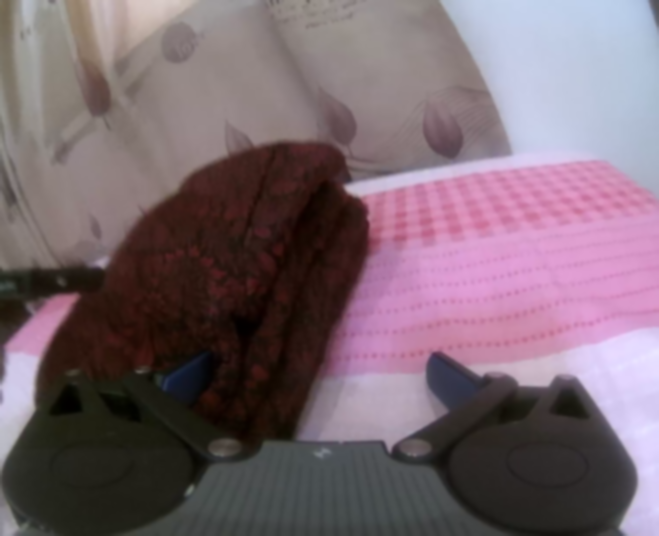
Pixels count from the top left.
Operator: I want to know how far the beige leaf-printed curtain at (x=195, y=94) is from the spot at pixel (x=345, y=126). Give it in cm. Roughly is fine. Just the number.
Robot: 27
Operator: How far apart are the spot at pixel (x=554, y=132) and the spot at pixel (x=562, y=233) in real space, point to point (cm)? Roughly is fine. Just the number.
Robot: 28
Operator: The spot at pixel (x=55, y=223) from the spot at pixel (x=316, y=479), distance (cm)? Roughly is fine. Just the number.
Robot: 99
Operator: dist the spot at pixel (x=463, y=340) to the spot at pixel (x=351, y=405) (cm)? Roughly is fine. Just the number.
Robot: 7
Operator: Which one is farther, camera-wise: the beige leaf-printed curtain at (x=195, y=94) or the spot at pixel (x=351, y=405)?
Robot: beige leaf-printed curtain at (x=195, y=94)
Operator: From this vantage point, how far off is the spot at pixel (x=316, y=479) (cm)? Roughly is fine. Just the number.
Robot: 5
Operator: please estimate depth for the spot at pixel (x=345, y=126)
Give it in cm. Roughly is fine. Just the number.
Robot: 42
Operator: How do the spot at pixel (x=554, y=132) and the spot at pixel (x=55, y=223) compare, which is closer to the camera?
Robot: spot at pixel (x=554, y=132)
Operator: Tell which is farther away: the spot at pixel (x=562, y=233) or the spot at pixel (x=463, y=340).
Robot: spot at pixel (x=562, y=233)
